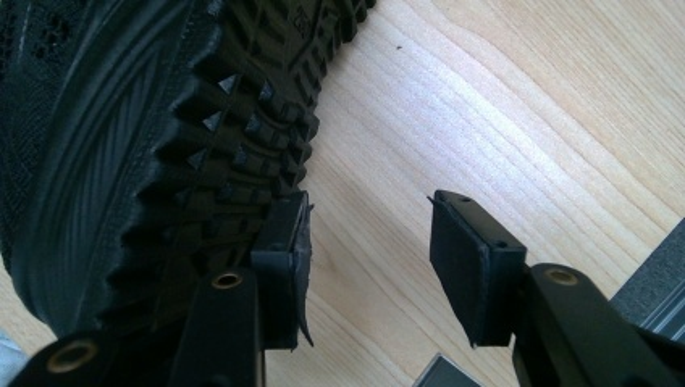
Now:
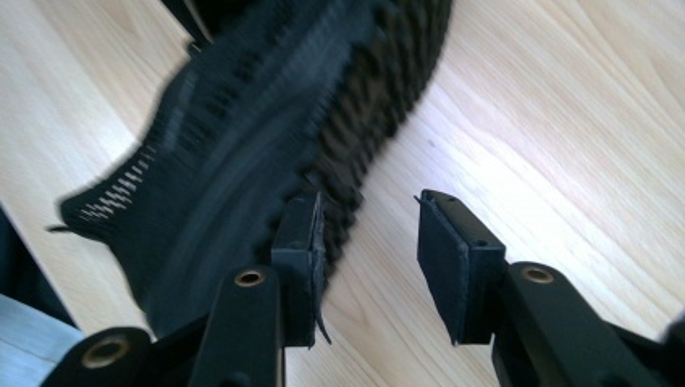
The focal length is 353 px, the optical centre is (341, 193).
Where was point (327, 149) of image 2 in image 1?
[246, 40]
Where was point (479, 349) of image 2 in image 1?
hidden
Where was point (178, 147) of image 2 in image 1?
[23, 52]
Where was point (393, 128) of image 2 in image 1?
[350, 30]
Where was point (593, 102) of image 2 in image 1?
out of view
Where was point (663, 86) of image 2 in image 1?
out of view
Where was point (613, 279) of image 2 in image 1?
[607, 196]
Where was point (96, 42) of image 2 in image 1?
out of view
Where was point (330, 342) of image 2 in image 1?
hidden
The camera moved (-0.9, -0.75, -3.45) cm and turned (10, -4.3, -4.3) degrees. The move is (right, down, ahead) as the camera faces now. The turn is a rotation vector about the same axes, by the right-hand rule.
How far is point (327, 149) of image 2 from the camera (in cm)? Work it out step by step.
In image 1: (246, 40)
Lens distortion: small
With the camera's turn undone = (246, 40) rotated by (-10, 4.3, 4.3) degrees = (287, 105)
Shift in y = 105 - 149 = -44 px
Pixels from centre = 105 - 193 = -88 px
Depth = (focal length · move down - pixels from centre · move ahead) / shift = (353 · (-0.75) - (-88) · (-3.45)) / (-44) = (-264.75 - 303.6) / (-44) = -568.35 / (-44) = 12.9 cm
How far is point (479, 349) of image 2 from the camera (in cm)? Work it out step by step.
In image 1: hidden, so can't triangulate
Depth ≈ 18.0 cm
